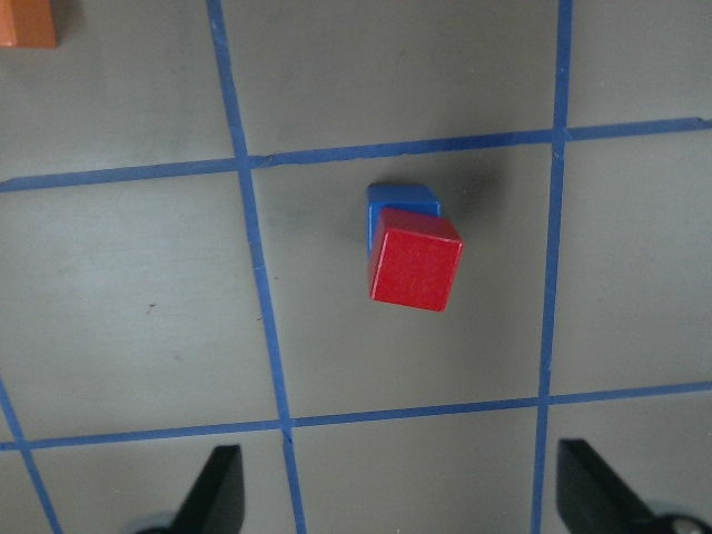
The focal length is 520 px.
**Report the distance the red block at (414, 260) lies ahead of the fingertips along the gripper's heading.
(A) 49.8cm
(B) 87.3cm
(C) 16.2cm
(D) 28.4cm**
C

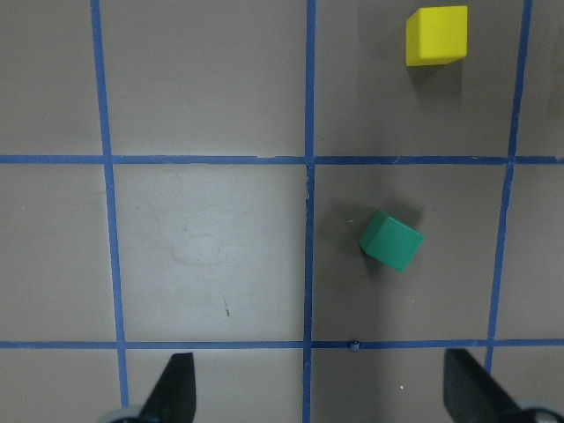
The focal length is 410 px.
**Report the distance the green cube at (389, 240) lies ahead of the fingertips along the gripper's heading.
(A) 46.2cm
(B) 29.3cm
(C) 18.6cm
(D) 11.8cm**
B

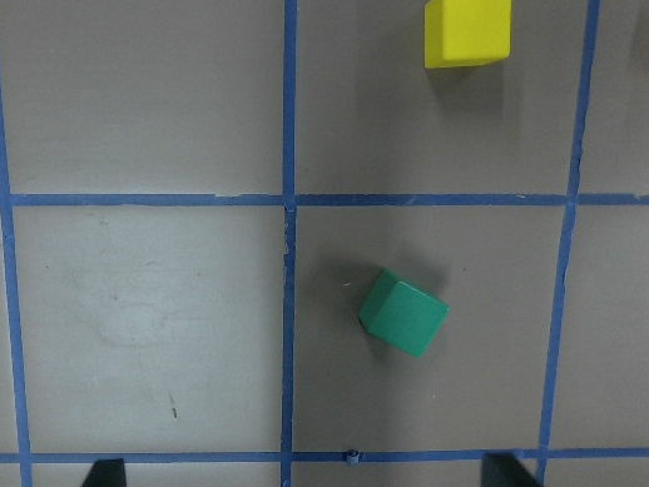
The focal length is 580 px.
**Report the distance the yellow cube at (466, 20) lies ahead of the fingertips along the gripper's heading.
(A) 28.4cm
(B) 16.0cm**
A

